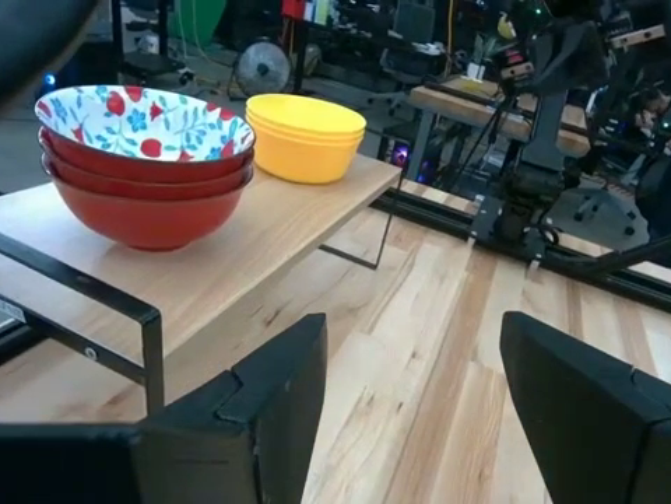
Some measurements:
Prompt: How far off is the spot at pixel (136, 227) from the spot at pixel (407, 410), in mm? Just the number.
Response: 283

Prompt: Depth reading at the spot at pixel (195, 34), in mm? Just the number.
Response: 4751

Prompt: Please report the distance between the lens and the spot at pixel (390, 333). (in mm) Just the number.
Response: 509

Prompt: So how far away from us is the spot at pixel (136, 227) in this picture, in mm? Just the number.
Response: 269

